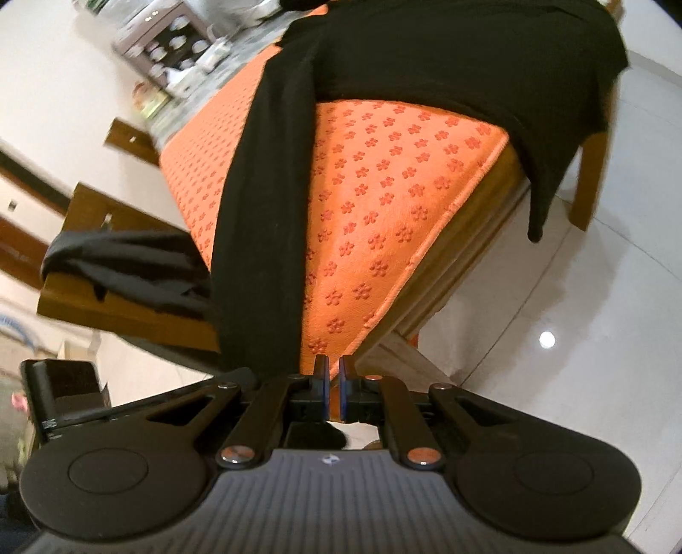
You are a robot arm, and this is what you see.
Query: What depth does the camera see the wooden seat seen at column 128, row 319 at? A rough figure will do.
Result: 41 cm.
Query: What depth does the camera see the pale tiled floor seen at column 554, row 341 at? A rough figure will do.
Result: 73 cm.
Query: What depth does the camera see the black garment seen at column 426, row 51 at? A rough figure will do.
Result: 25 cm.
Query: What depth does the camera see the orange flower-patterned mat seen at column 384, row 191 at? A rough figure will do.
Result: 21 cm.
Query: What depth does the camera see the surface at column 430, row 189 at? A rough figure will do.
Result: 20 cm.
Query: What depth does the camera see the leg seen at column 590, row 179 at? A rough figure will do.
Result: 63 cm.
